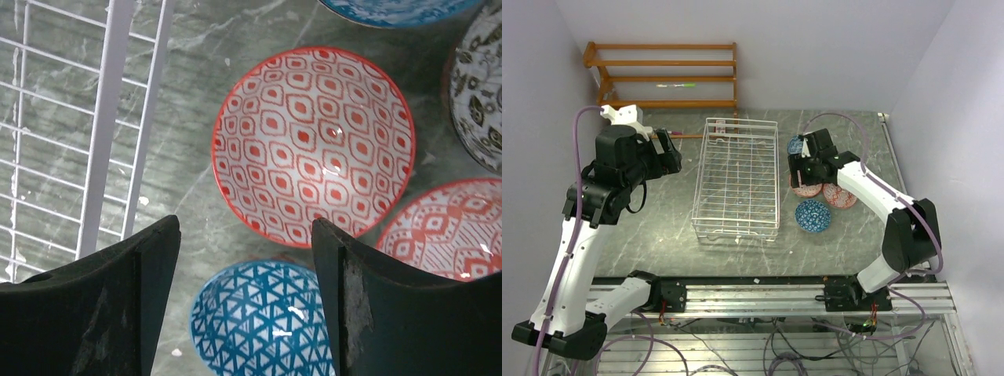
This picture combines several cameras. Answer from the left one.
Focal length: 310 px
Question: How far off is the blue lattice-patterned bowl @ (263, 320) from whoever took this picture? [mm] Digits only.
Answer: 266

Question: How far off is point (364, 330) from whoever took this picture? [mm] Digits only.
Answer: 78

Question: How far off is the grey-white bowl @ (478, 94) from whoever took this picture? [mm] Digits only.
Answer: 204

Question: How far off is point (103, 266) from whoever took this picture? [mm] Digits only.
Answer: 83

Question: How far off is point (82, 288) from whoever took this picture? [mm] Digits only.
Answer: 65

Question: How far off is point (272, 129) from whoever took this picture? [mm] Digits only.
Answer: 221

